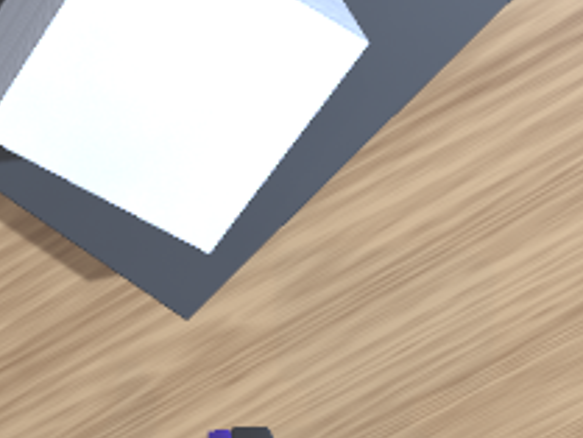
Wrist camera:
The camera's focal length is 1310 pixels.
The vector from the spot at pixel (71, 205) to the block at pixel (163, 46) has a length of 8.9 cm.
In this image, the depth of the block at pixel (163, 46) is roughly 25.8 cm.
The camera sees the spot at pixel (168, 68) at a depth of 26.0 cm.
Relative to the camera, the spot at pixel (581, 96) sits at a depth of 38.2 cm.
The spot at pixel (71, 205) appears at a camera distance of 33.6 cm.
